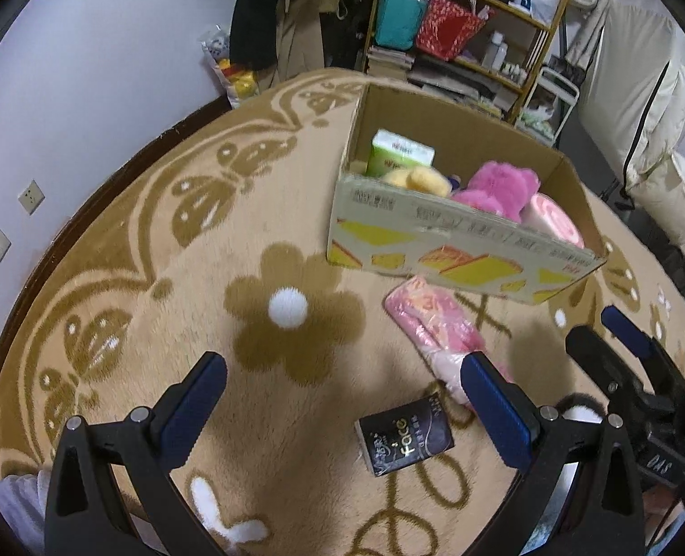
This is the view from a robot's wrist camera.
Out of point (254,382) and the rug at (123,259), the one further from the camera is the rug at (123,259).
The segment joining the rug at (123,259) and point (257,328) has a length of 18.2 centimetres.
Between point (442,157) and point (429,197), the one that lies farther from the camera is point (442,157).
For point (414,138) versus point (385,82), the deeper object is point (385,82).
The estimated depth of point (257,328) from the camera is 21.0 centimetres.
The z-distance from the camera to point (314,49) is 83.1 centimetres.
